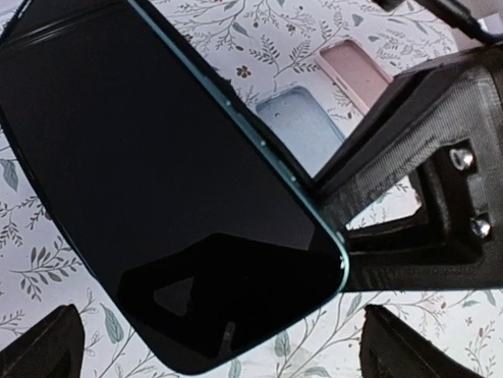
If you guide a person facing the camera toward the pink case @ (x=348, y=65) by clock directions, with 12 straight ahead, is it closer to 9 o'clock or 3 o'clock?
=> 9 o'clock
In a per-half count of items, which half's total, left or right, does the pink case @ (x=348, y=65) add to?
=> right
